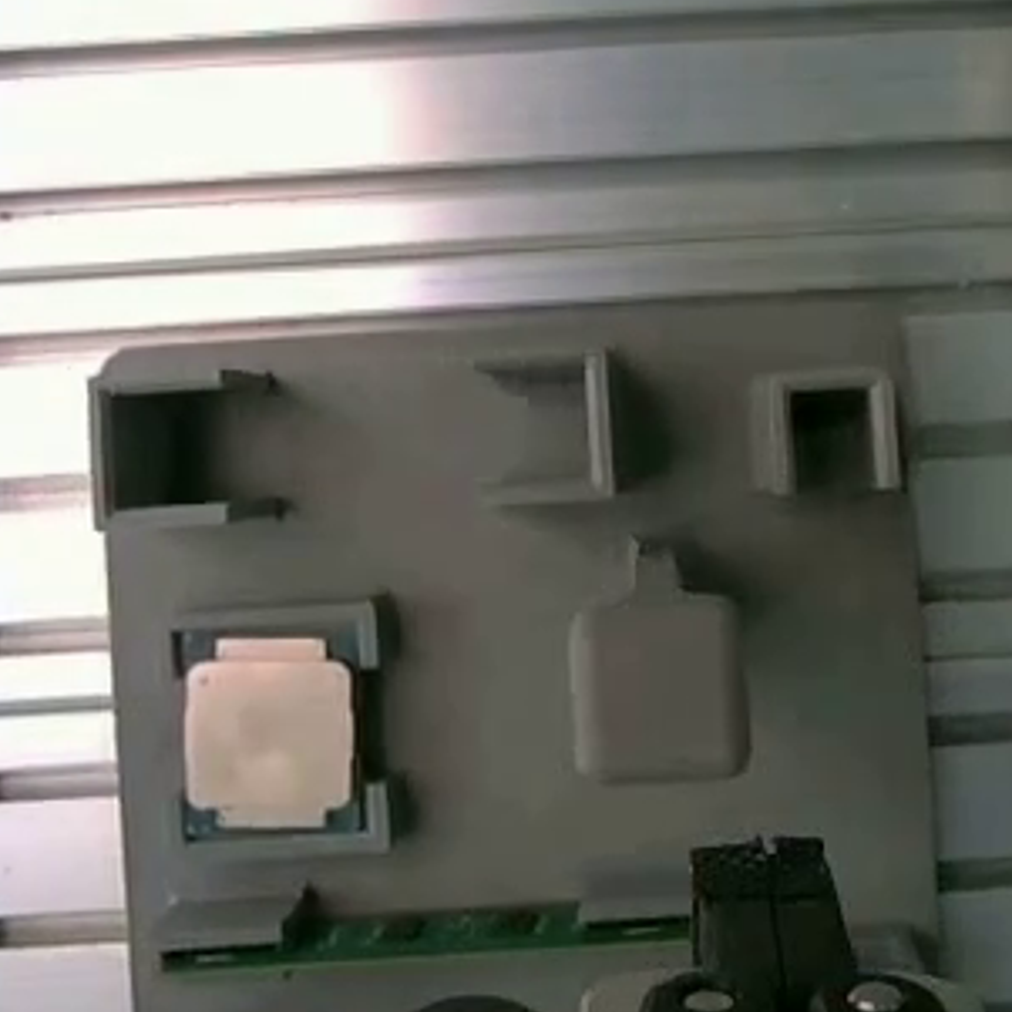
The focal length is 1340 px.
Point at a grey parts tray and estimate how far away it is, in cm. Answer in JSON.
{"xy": [499, 620], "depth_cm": 36.0}
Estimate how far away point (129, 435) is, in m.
0.334
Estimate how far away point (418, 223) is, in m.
0.370
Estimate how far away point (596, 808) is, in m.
0.359
